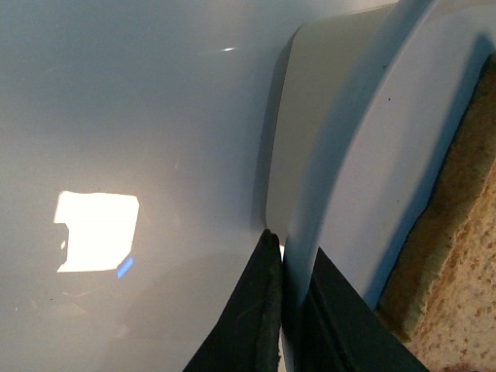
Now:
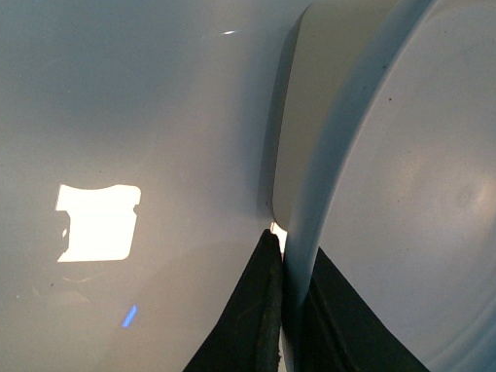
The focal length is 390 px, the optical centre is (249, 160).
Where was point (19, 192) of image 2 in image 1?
[20, 205]
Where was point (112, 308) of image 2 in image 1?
[109, 319]
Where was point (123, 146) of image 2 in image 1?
[121, 160]
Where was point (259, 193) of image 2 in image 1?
[253, 205]
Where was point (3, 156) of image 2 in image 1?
[5, 169]
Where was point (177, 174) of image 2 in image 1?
[174, 187]
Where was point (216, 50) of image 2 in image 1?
[212, 67]
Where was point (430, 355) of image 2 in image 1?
hidden
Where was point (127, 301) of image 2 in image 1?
[124, 312]
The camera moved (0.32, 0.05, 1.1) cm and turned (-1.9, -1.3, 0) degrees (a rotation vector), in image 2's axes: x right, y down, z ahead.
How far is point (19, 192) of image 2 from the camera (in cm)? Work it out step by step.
In image 1: (20, 205)
Lens distortion: small
Without the rotation = (20, 205) rotated by (1.9, 1.3, 0) degrees = (32, 191)
Disparity in x = 32 - 19 = 13 px
Pixels from centre = 32 - 249 = -217 px
Depth = (focal length * move right - pixels from centre * move ahead) / disparity = (390 * 0.32 - (-217) * 1.1) / 13 = (124.8 - (-238.7)) / 13 = 363.5 / 13 = 28.0 cm
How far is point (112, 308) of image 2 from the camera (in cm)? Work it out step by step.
In image 1: (109, 319)
Lens distortion: small
Without the rotation = (109, 319) rotated by (1.9, 1.3, 0) degrees = (121, 303)
Disparity in x = 121 - 112 = 9 px, too small to triangulate
Depth ≈ 32.4 cm
